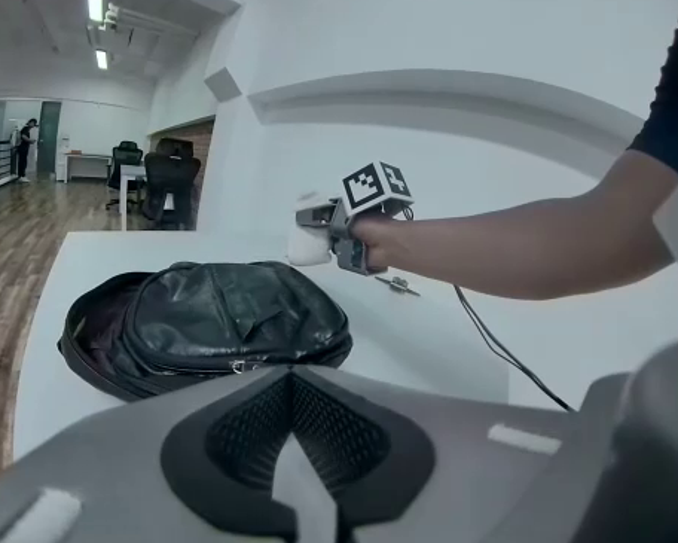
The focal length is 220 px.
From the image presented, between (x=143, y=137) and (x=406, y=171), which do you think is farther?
(x=143, y=137)

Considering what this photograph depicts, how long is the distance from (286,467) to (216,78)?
1.868 meters

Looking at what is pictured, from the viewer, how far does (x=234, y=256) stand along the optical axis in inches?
23.73

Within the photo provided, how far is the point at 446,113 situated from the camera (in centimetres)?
69.2

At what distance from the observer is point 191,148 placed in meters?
1.543

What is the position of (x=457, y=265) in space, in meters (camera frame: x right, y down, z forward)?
(0.139, -0.006, 0.257)

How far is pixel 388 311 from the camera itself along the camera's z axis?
2.059 feet

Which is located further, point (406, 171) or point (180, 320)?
point (406, 171)

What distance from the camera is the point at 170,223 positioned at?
1740 mm

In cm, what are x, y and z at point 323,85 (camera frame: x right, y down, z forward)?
(-3.5, -84.6, 84.4)

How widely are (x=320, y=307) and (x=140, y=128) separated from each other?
6427 mm

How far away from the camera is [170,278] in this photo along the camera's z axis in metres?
0.292

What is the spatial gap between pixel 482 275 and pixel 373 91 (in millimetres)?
960

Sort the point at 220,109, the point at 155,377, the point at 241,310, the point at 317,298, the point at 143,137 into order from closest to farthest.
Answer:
the point at 155,377
the point at 241,310
the point at 317,298
the point at 220,109
the point at 143,137

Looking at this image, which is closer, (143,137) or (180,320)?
(180,320)

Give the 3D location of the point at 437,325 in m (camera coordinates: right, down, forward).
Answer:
(0.292, 0.156, 0.650)

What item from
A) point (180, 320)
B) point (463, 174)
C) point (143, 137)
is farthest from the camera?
point (143, 137)

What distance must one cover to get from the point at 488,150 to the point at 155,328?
95.1 centimetres

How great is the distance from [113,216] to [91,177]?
300.6 centimetres

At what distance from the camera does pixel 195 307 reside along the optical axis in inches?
10.13

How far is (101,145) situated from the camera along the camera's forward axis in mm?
2850

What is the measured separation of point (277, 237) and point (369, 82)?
2.471ft

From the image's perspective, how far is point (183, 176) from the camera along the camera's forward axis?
159.6 cm
